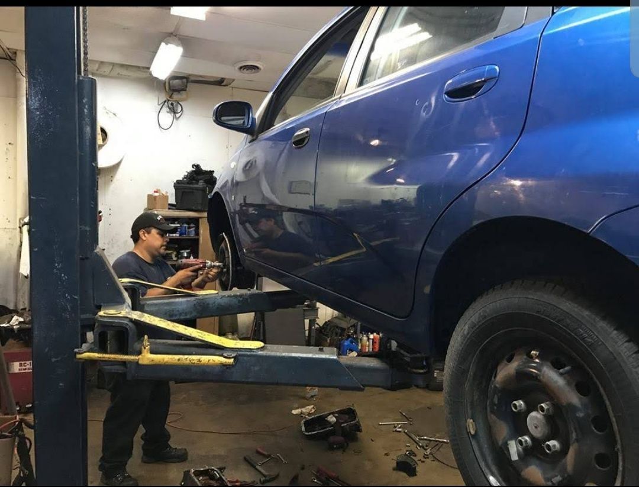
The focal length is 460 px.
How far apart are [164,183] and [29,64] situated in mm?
4290

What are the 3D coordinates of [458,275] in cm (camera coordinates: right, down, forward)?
(38, 9, 126)

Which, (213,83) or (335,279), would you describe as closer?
(335,279)

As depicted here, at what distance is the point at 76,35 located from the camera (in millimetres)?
1467

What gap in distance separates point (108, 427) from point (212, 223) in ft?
4.46

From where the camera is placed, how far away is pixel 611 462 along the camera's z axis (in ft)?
2.95

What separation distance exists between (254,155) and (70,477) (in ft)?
5.06

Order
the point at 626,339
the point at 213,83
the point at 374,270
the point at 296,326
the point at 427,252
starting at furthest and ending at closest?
1. the point at 213,83
2. the point at 296,326
3. the point at 374,270
4. the point at 427,252
5. the point at 626,339

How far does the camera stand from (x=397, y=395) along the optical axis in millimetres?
3844

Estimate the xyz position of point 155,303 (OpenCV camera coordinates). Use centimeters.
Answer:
(-77, 28, 214)

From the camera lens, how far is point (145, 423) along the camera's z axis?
261cm

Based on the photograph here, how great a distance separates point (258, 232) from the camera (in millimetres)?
2225

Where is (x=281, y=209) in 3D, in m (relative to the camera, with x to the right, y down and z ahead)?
(-0.16, -0.14, 1.95)

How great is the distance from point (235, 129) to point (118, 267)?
1.10 metres

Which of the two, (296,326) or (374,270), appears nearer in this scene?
(374,270)

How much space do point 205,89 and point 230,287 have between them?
3807mm

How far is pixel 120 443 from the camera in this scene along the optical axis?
2309mm

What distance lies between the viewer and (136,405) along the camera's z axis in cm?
232

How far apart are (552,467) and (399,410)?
2644mm

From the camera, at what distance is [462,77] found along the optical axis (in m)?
1.13

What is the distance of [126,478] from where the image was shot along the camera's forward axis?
2.33 m

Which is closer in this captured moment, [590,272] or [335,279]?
[590,272]

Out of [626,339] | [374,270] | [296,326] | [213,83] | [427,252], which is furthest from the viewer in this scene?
[213,83]
